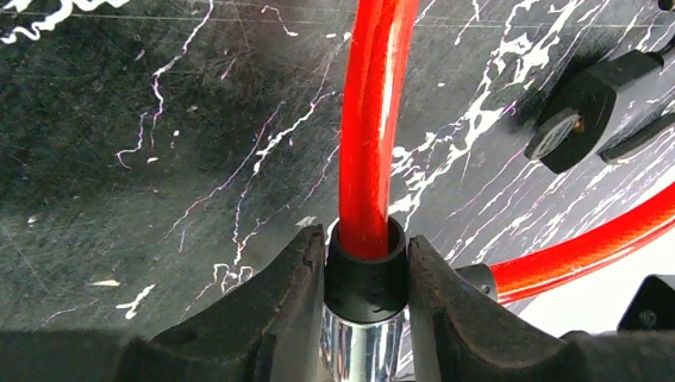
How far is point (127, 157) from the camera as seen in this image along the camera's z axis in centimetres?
12.6

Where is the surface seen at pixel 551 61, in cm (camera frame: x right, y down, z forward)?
(9.3, -5.6, 21.5)

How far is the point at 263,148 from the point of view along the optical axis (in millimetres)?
151

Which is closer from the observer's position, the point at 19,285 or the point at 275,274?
the point at 275,274

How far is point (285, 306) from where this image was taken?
9.2 centimetres

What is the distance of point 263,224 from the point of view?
0.583 ft

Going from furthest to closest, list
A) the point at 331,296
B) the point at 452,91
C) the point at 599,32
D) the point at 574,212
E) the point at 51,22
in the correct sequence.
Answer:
1. the point at 574,212
2. the point at 599,32
3. the point at 452,91
4. the point at 331,296
5. the point at 51,22

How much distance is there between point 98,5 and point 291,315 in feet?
0.219

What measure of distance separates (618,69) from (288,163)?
0.160m

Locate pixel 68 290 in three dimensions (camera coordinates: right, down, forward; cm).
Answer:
(-7.4, 2.8, 14.7)

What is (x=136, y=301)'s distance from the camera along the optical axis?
0.168 meters

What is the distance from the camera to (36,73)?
0.327 feet

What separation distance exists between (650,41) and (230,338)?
0.924 ft

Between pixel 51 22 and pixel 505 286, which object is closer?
pixel 51 22

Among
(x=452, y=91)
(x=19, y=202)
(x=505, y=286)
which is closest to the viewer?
(x=19, y=202)

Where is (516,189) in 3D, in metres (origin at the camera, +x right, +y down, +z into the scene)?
(0.109, -0.001, 0.308)

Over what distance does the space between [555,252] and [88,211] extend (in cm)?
13.7

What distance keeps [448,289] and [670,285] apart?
0.626 feet

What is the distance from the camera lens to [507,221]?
343mm

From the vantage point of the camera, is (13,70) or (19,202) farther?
(19,202)

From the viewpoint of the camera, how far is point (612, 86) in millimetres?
213

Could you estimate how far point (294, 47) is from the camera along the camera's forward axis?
5.10 inches

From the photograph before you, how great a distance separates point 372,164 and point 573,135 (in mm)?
159
